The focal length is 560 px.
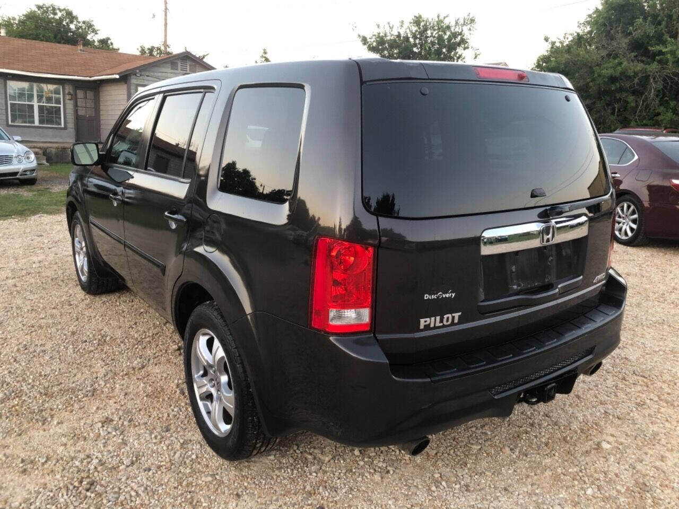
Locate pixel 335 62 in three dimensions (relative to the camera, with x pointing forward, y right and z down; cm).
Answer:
(220, -2, -75)

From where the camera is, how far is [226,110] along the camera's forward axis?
2.78 meters

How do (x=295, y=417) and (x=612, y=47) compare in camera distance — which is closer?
(x=295, y=417)

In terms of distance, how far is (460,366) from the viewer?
2.21 meters

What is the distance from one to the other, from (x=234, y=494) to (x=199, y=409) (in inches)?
21.1

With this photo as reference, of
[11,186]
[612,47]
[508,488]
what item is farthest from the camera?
[612,47]

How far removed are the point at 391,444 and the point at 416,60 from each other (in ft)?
5.00

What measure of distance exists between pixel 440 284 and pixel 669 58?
21.2 metres

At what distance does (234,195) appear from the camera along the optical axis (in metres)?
2.55

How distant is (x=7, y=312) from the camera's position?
482 cm

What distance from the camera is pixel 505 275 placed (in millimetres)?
2309

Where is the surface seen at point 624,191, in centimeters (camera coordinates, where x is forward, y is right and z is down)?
(790, 399, -89)

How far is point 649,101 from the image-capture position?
64.6 feet

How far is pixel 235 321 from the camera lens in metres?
2.43

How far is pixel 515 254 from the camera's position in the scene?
2.32 m

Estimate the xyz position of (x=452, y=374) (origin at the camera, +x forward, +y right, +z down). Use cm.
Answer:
(216, 43, 46)

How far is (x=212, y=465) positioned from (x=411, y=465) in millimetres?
977

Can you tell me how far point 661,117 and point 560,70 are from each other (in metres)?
4.08

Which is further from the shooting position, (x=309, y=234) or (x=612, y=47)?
(x=612, y=47)

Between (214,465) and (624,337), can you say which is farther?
(624,337)

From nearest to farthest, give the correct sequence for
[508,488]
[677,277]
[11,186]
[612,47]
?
[508,488], [677,277], [11,186], [612,47]

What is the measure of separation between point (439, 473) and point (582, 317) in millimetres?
1023

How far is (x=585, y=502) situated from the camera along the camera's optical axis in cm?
252
